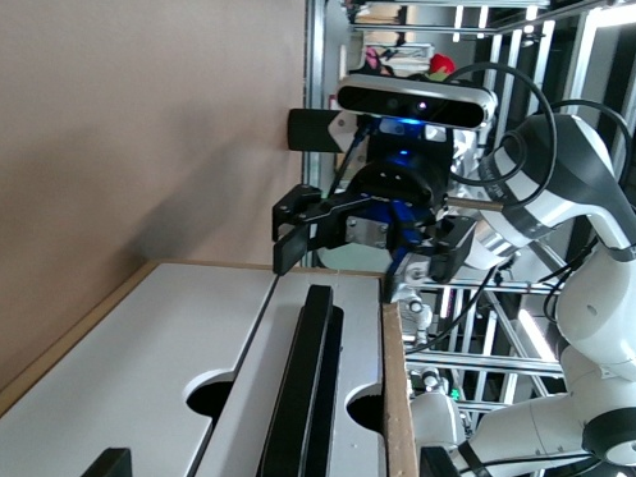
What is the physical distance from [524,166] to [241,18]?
1.447 feet

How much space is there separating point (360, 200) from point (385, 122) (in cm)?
6.5

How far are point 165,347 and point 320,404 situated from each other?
4.59 inches

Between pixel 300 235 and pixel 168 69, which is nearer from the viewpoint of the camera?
pixel 300 235

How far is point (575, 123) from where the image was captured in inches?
19.39

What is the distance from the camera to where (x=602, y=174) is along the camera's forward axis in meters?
0.485

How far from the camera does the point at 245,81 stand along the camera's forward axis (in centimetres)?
74.5

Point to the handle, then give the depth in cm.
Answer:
[302,421], 19.4 cm

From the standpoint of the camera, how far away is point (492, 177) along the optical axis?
1.635 feet

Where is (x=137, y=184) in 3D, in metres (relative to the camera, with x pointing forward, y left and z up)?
(0.398, 0.145, 0.043)

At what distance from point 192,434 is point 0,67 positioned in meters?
0.201

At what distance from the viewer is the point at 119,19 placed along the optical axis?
0.358m

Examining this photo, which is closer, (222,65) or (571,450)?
(222,65)

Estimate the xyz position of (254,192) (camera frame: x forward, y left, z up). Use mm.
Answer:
(845, 109, 77)

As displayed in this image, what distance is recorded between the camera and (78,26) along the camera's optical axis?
0.307 meters

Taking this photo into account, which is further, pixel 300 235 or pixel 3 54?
pixel 300 235

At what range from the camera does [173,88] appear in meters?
0.464

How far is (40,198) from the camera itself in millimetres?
276
